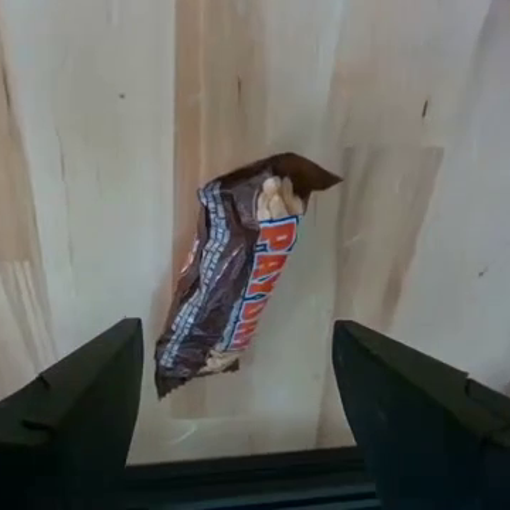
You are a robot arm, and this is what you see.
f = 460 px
<question>Quick one: gripper-relative move to the brown packet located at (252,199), all three components (metres)? Digits only. Positive means right and down and forward.</question>
<answer>(0.005, -0.027, 0.031)</answer>
